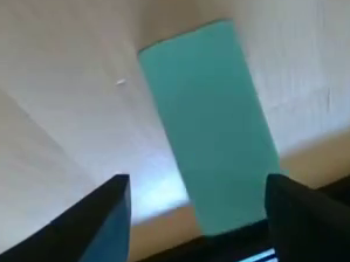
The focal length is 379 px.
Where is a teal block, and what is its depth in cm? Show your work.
Position in the image: (211, 165)
Edge pixels: (183, 34), (250, 224)
Apparent size = sqrt((250 - 183)**2 + (224 - 34)**2) = 201 px
Physical size ~ 5.9 cm
Distance from the camera = focal length * physical size / apparent size = 379 * 5.9 / 201 = 11.1 cm
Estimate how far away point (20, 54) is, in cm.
10.1
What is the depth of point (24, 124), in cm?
11.9
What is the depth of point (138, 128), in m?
0.131
